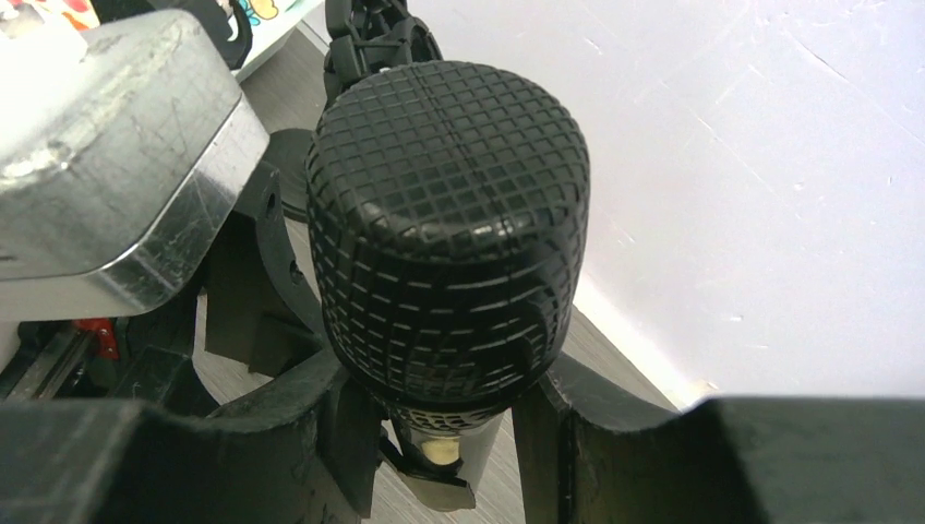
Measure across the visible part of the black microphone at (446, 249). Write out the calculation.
True span ≈ 4.3 cm
Edges: (312, 249), (583, 249)
Apparent span = 583 - 312 = 271 px
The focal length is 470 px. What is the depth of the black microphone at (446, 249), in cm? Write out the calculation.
Distance = focal length · true span / apparent span = 470 · 4.3 / 271 = 7.5 cm
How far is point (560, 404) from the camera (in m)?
0.080
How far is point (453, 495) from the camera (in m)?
0.132
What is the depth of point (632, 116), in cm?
46.8
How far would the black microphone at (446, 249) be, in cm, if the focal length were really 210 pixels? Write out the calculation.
Distance = focal length · true span / apparent span = 210 · 4.3 / 271 = 3.3 cm
